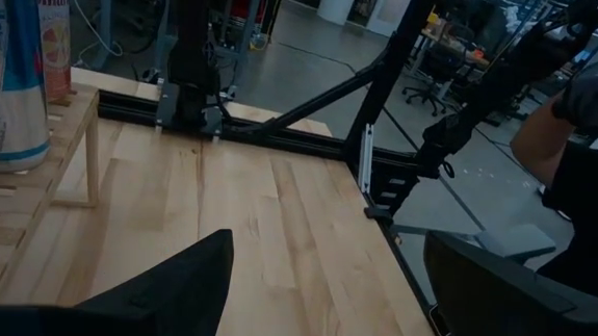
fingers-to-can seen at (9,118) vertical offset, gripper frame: up by 0.025 metres
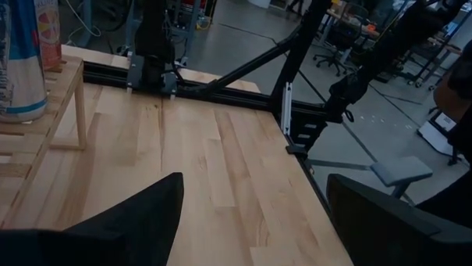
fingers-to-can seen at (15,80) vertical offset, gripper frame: up by 0.032 metres
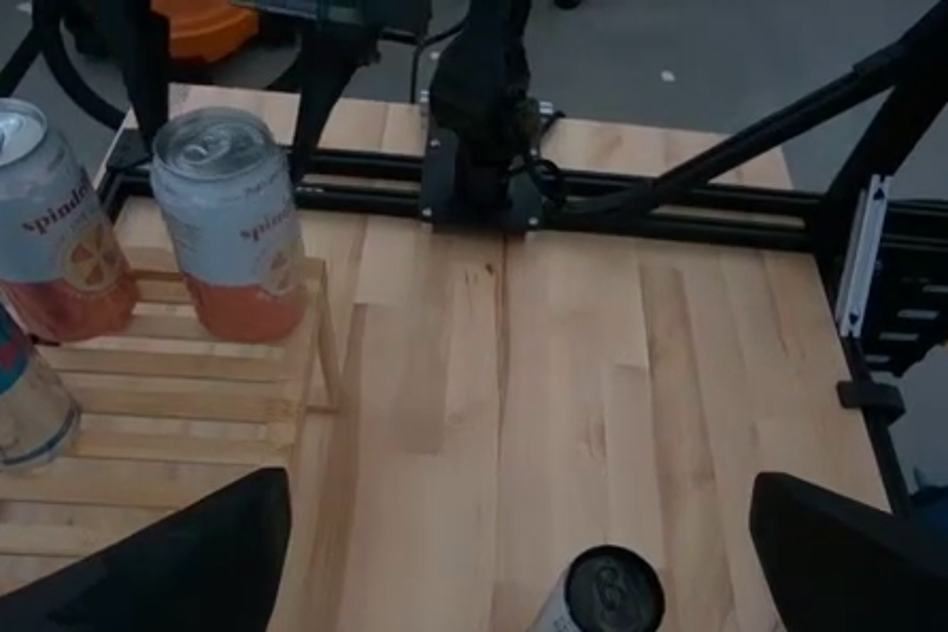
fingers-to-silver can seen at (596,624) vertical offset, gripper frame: down by 0.178 metres
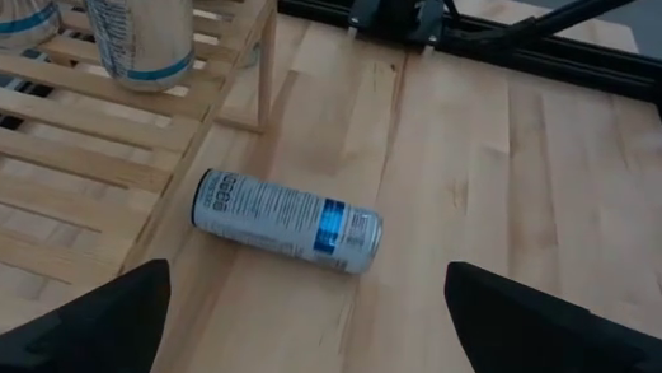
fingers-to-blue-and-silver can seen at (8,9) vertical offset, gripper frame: up by 0.085 metres
